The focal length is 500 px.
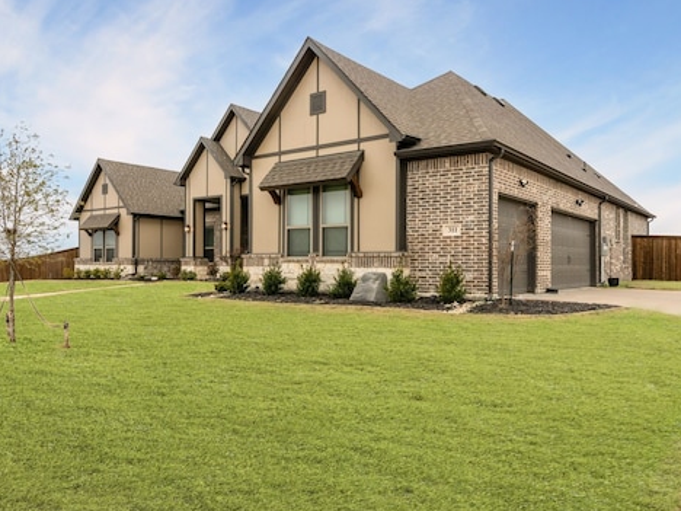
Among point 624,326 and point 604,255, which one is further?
point 604,255

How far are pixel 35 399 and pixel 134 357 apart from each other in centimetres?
180

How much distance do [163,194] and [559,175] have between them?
22932 mm

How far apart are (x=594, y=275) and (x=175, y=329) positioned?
58.4 ft

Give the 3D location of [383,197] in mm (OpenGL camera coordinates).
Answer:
(1241, 1661, -14147)

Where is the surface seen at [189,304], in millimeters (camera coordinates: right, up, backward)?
(-3922, -1296, -13178)

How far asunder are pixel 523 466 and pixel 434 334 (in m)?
5.04

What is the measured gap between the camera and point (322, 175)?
575 inches

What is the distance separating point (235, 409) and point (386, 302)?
851cm

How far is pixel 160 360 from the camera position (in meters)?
6.70

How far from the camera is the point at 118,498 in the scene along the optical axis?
309 centimetres

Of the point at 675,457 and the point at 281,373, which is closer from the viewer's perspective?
the point at 675,457

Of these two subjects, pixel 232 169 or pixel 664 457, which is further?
pixel 232 169

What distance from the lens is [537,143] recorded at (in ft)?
61.3

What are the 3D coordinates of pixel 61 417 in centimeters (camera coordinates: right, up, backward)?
(-252, -147, -461)

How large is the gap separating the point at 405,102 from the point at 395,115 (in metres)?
2.21

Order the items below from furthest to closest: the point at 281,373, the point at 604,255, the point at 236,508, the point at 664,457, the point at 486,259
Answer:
the point at 604,255 → the point at 486,259 → the point at 281,373 → the point at 664,457 → the point at 236,508

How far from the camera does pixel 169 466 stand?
3509 mm

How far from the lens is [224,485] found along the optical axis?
3.18 meters

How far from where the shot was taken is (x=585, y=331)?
8.36 m

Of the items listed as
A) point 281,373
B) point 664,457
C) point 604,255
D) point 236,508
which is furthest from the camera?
point 604,255

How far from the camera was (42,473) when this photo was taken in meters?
3.50

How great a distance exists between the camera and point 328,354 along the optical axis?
6860 millimetres
